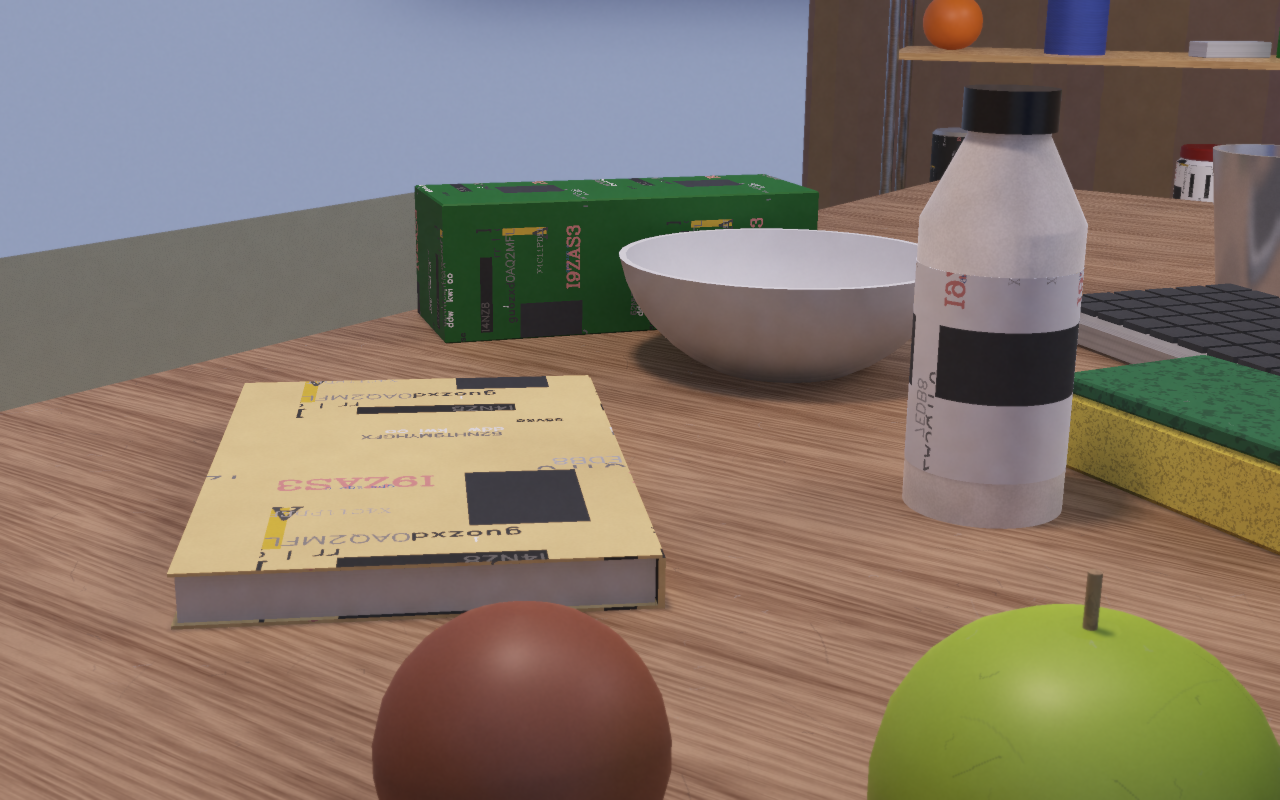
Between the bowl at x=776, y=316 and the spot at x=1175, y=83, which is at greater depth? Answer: spot at x=1175, y=83
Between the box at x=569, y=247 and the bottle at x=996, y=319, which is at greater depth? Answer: box
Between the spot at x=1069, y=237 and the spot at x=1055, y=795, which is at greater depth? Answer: spot at x=1069, y=237
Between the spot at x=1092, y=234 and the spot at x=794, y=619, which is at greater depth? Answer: spot at x=1092, y=234
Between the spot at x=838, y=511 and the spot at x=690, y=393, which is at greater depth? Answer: spot at x=690, y=393
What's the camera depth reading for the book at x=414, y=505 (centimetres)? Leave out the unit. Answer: 46.4
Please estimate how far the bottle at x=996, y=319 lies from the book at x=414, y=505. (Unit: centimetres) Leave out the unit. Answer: 18.7
